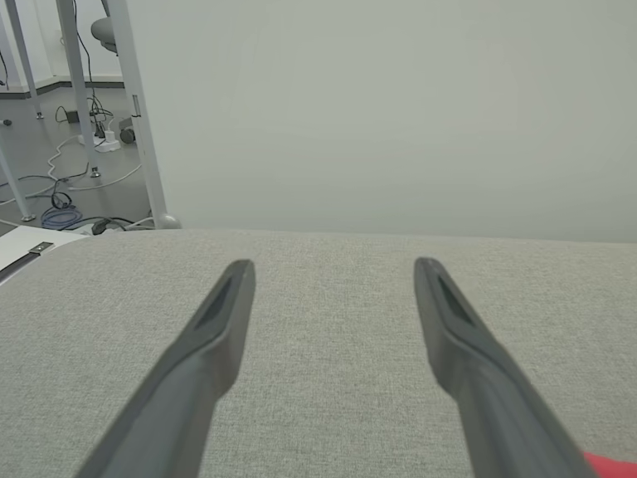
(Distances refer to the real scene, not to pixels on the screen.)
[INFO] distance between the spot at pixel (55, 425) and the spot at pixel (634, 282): 497 mm
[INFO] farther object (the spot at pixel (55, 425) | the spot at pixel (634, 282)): the spot at pixel (634, 282)
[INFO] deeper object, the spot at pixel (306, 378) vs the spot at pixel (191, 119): the spot at pixel (191, 119)
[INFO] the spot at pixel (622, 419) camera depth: 251 mm
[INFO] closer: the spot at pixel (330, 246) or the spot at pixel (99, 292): the spot at pixel (99, 292)
